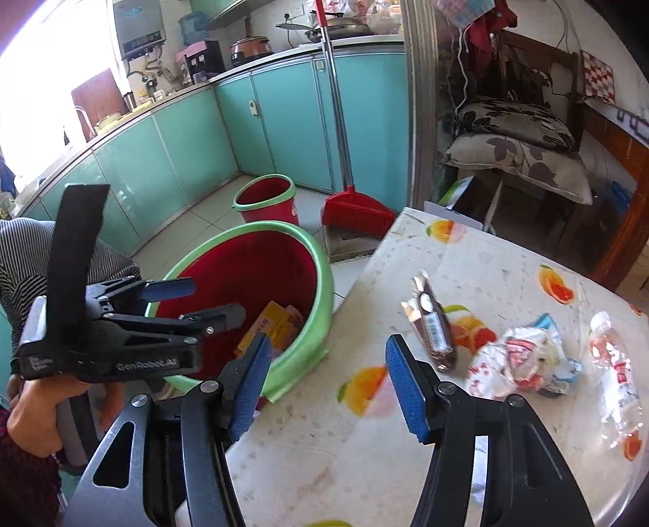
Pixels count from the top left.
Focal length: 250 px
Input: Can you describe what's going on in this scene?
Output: This is a kitchen with curved turquoise cabinets, seen from behind a black gripper with blue tips. Wrappers and an empty-looking plastic bottle lie on a fruit-patterned table, while a second gripper, held by a person, is over a red and green bin with a yellow package inside. A smaller bin and a red long-handled broom or dustpan stand near the cabinets.
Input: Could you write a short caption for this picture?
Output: Hand-held grippers at work in a kitchen, tidying up litter.
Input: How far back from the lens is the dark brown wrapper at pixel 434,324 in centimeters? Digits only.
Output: 19.8
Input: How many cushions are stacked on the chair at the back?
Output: There are two patterned cushions stacked on the chair.
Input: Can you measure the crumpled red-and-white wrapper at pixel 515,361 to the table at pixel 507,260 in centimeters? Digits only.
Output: 18.7
